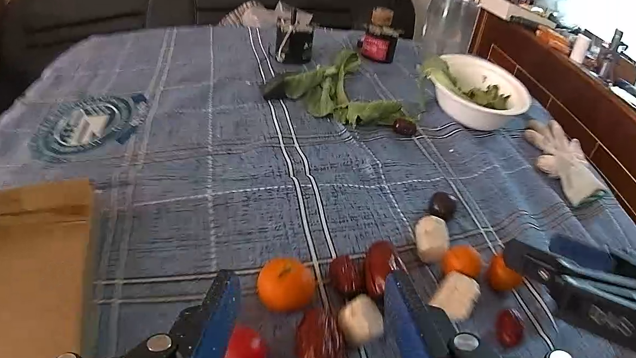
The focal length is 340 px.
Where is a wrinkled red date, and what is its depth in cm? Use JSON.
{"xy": [319, 347], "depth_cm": 16.7}
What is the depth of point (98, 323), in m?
0.173
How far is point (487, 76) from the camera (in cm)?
43.9
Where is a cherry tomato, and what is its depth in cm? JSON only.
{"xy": [243, 351], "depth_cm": 15.9}
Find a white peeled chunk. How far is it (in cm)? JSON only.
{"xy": [359, 320], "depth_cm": 18.3}
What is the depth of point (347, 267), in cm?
21.9
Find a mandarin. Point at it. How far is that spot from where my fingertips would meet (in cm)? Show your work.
Where the fingertips would meet: at (312, 277), depth ≈ 13.1 cm
Mandarin: at (285, 284), depth ≈ 19.3 cm
Ahead = object depth − fingertip depth = 19.3 − 13.1 = 6.2 cm
Right of the fingertips ≈ -1.6 cm
Down from the fingertips ≈ 2.2 cm
Distance = √(ahead² + right² + down²) = √(6.2² + (-1.6)² + 2.2²) = 6.8 cm
